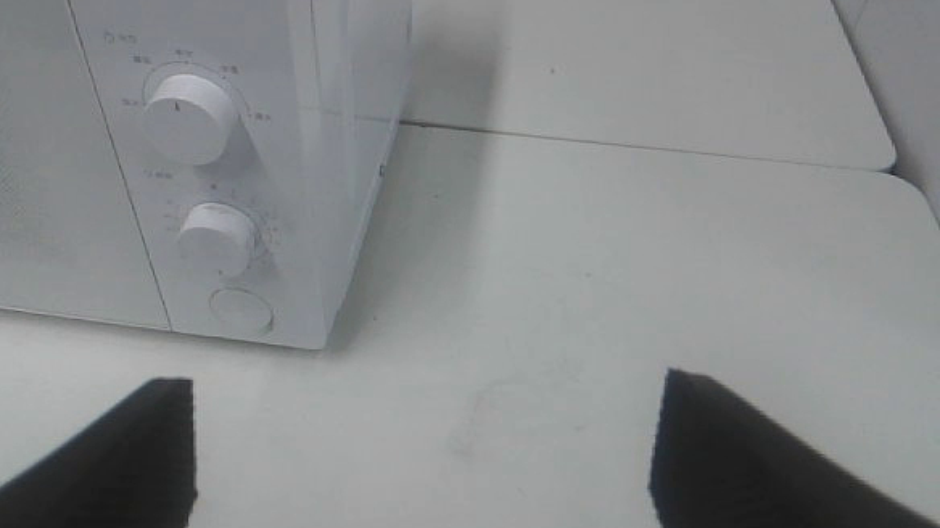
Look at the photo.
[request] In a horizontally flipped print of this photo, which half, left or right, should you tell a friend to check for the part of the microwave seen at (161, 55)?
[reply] Right.
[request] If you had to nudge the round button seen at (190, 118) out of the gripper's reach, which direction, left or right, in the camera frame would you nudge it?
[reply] Left.
